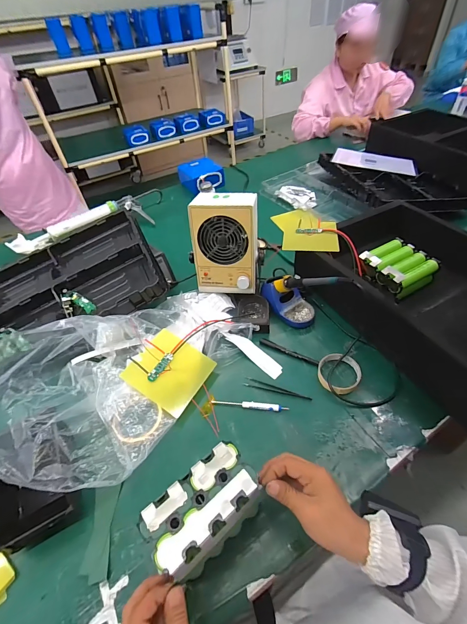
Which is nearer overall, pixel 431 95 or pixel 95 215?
pixel 95 215

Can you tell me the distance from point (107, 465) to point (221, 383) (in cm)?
23.7

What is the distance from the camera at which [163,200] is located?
1091 millimetres

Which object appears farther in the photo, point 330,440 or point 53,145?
point 53,145

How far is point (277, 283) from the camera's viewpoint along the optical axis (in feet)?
2.210

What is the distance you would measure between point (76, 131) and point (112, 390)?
8.267ft

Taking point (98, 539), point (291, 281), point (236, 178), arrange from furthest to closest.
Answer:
point (236, 178) → point (291, 281) → point (98, 539)

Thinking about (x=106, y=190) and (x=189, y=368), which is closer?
(x=189, y=368)

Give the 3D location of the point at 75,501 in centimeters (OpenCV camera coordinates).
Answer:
(-25.1, 29.9, 48.0)

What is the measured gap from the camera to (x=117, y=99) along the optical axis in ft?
7.489

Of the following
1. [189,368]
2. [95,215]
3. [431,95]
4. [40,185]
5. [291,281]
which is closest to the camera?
[189,368]

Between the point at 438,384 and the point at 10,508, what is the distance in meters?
0.730

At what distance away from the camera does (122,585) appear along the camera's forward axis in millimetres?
409

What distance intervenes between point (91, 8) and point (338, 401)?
7.184 feet

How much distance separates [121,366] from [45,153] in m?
1.483

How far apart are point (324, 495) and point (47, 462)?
38.7 centimetres

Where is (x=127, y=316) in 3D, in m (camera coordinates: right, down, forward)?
(-0.220, 0.009, 0.621)

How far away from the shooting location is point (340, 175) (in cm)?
99.0

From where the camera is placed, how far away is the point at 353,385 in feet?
1.856

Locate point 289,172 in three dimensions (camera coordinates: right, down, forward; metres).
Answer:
(0.218, -0.541, 1.131)

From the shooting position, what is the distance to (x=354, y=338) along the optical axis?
24.77 inches

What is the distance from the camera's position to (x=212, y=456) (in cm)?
38.0

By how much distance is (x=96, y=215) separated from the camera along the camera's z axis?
1007mm
